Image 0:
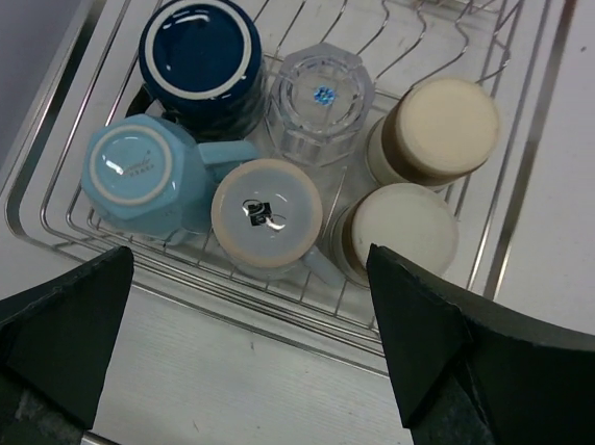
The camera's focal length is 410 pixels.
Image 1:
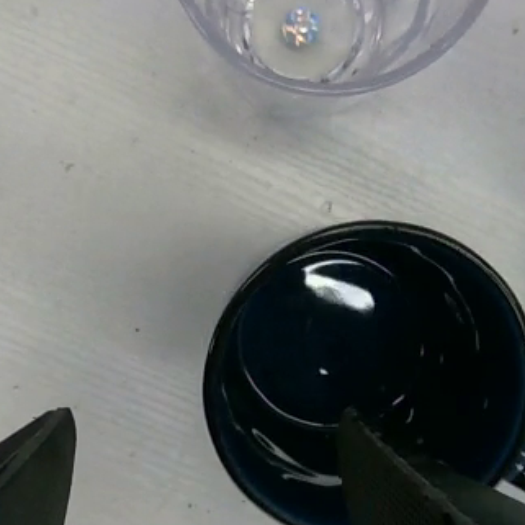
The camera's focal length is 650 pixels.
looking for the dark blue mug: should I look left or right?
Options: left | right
right
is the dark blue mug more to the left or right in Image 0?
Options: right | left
left
